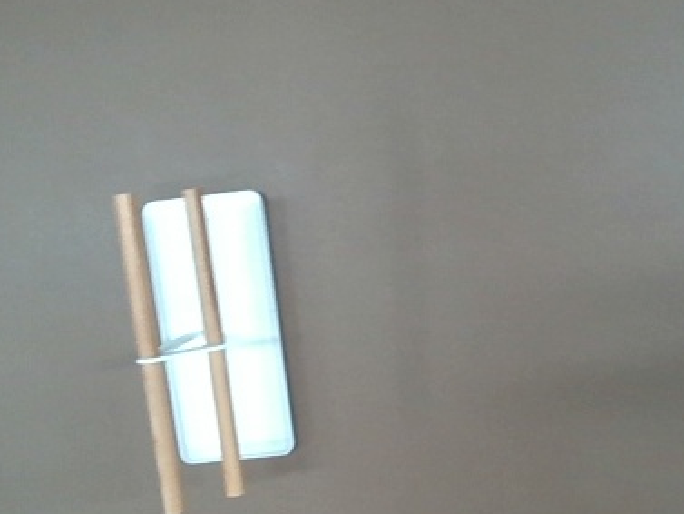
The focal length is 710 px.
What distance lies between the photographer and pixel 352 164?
0.637m

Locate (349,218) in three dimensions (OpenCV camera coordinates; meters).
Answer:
(0.008, -0.033, 0.638)

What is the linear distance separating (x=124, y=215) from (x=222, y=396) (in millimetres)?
153

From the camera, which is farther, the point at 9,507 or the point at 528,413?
the point at 9,507

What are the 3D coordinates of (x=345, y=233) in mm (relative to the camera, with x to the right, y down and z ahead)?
(4, -20, 639)

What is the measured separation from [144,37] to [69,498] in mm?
432

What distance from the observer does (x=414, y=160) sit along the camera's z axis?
0.632 meters

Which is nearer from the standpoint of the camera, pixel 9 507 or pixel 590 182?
pixel 590 182

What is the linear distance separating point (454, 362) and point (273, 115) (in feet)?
0.896

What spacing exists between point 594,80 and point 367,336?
0.300 meters

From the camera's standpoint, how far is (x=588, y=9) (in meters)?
0.614

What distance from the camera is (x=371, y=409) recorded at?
2.096 feet

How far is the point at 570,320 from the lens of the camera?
0.619m

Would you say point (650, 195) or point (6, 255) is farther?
point (6, 255)

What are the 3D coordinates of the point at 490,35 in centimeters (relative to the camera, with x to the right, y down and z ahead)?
(13.0, -19.0, 62.3)

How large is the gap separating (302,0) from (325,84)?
7.3 cm

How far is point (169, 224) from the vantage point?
2.122ft

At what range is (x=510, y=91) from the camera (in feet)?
2.041

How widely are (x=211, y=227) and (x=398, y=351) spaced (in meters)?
0.200

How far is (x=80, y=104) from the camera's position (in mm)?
663

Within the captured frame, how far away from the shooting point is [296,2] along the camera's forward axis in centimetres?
64.1
